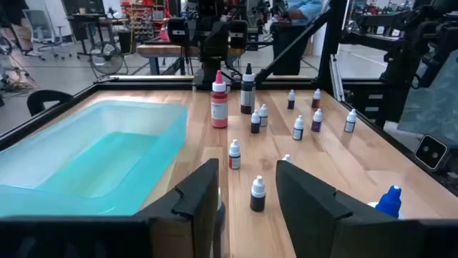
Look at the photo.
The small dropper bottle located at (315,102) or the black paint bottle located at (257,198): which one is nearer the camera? the black paint bottle
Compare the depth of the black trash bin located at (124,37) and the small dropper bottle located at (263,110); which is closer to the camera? the small dropper bottle
